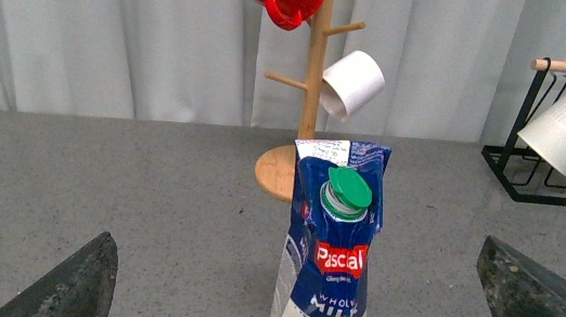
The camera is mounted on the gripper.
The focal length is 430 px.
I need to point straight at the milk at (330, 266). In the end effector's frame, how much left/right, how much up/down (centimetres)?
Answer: 3.6cm to the right / 11.7cm down
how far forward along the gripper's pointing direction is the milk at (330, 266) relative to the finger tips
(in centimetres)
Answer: 12.2cm
